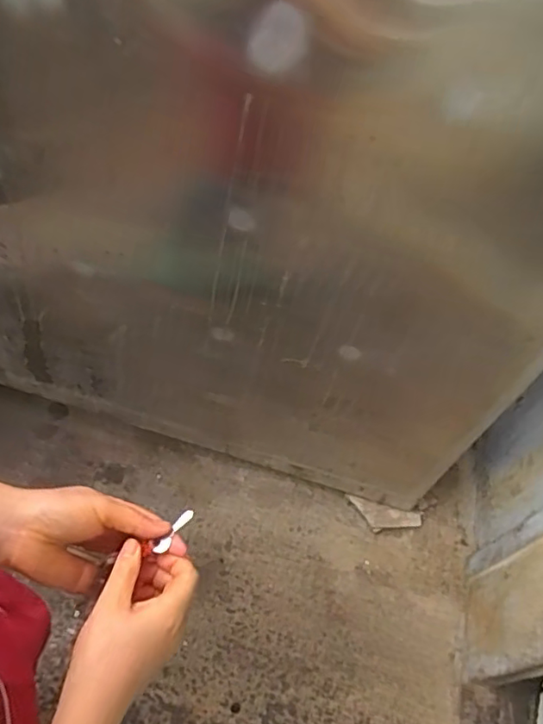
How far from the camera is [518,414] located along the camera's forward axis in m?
1.190

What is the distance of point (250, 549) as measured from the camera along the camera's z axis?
1217 mm

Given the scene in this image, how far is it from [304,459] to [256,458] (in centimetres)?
11.4

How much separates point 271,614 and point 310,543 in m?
0.171

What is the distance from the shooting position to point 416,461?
1106 mm

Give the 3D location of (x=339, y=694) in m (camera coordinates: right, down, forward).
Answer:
(0.126, 0.618, 1.066)

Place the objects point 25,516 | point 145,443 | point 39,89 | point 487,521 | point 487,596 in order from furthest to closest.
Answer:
point 145,443, point 487,521, point 487,596, point 39,89, point 25,516

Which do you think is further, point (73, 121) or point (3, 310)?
point (3, 310)

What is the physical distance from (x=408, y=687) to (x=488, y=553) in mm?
291

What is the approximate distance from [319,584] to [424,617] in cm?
22.0

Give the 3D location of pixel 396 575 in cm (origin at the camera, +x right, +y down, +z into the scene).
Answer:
(26.2, 44.9, 120.7)

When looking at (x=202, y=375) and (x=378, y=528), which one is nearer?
(x=202, y=375)

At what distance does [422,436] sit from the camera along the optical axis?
1.018 meters

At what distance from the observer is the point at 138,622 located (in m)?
0.366

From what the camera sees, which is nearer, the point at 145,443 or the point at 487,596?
the point at 487,596

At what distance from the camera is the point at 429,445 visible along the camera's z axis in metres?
1.036

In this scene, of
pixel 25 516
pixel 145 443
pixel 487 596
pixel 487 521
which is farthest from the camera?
pixel 145 443

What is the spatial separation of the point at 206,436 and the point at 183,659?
0.433 meters

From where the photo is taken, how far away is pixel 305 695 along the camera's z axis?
3.490 ft

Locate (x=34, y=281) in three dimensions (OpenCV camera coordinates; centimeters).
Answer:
(-40.6, -13.8, 98.1)

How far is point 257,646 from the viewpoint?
3.628 ft

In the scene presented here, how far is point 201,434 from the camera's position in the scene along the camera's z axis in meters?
1.240

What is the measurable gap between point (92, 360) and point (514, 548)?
0.846 meters
